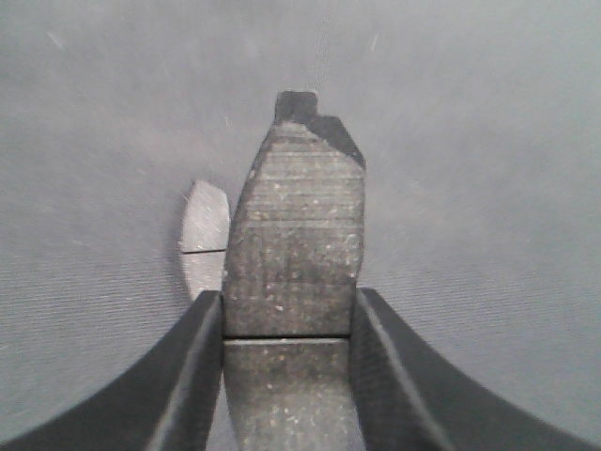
the depth at point (x=214, y=104) (centimetres)? Format: JSON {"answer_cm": 38.3}
Depth ordering question: point (x=144, y=27) in front of point (x=347, y=235) relative to the camera? Format: JSON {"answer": false}
Point (x=347, y=235) to point (x=340, y=216), how far (centimetres)? Format: JSON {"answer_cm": 0.5}
Please report how much more distance separates the camera from point (x=156, y=25) than from point (x=340, y=216). (in centimetres) Format: JSON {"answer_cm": 28.5}
For this image, determine the depth of point (x=419, y=334). (in centimetres) Format: JSON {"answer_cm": 34.8}
What distance is point (x=123, y=168) from the camera at (centimetres)? Format: JSON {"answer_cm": 34.7}
Quick check: how far is point (x=144, y=27) from point (x=214, y=104) (centimetres)? Format: JSON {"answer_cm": 9.3}
How distant is point (x=123, y=168) from point (x=419, y=334) (centimetres)? Format: JSON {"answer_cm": 25.3}
